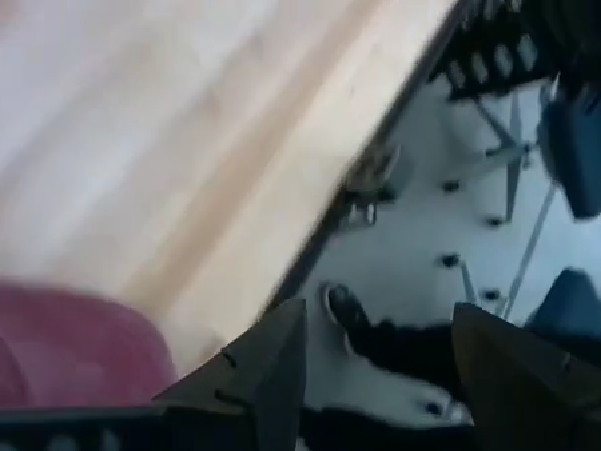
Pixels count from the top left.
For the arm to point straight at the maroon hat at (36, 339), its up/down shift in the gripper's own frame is 6.6 cm down.
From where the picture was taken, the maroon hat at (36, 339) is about 22.1 cm away.
